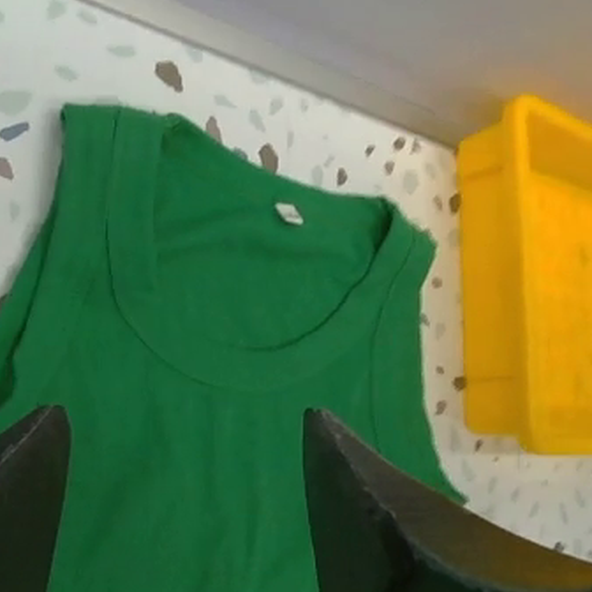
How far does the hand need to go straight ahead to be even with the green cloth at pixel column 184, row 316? About 0.160 m.
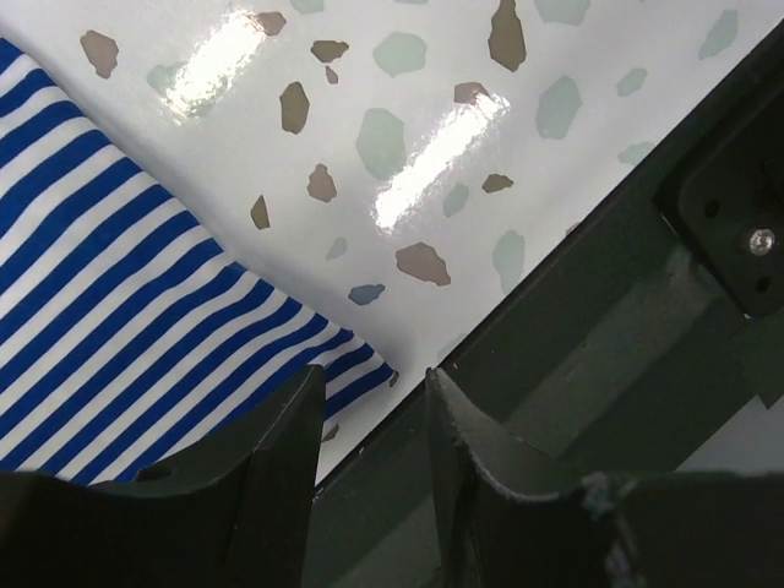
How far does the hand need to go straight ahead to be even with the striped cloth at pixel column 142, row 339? About 0.007 m.
